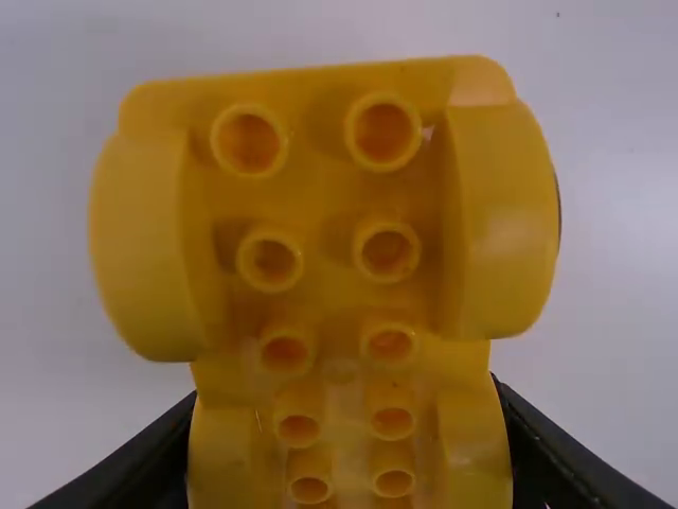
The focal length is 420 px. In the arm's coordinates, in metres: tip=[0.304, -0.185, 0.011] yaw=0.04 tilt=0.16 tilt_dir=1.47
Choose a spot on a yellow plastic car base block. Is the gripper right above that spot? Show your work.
Yellow plastic car base block: at (339, 308)
Spot straight below the gripper: (350, 408)
Gap right in the image ~ -0.003 m
Gap up in the image ~ 0.034 m
Image right, in the arm's axes = (cos(yaw), sin(yaw)) = (cos(0.04), sin(0.04)) = (0.999, 0.040)
Image up, in the arm's axes = (-sin(yaw), cos(yaw)) = (-0.040, 0.999)
Move = gap right * image right + gap up * image up = -0.003 * (0.999, 0.040) + 0.034 * (-0.040, 0.999) = (-0.004, 0.034) m
New position = tip + move = (0.304, -0.185) + (-0.004, 0.034) = (0.300, -0.151) m
Length of the move = sqrt((-0.004)**2 + 0.034**2) = 0.034 m
Lined up (within 0.02 m)? 0.034 >= 0.02, so no
